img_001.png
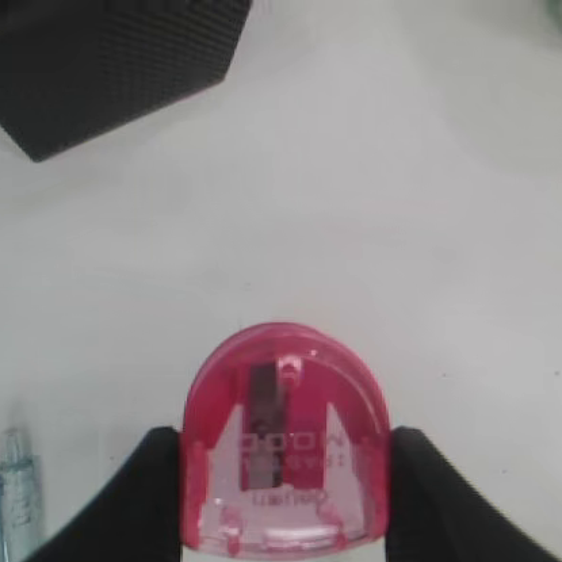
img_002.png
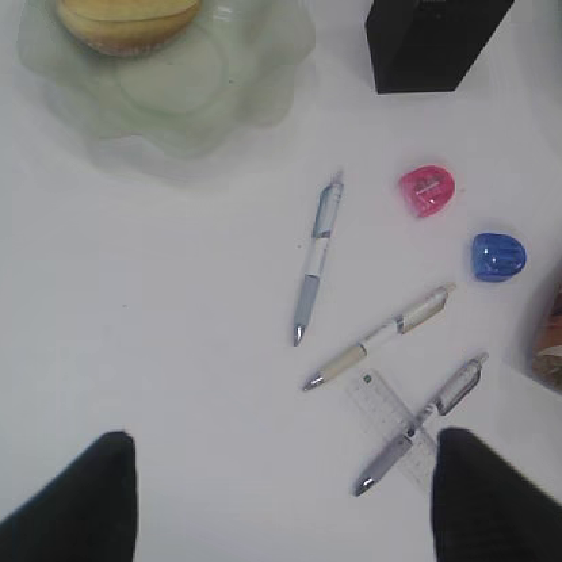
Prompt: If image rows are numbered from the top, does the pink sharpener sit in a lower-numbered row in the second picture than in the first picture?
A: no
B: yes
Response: B: yes

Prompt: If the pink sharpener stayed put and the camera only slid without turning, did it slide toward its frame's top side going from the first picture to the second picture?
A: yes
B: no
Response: B: no

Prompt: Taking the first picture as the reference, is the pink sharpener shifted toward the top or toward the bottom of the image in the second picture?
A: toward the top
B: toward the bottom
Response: A: toward the top

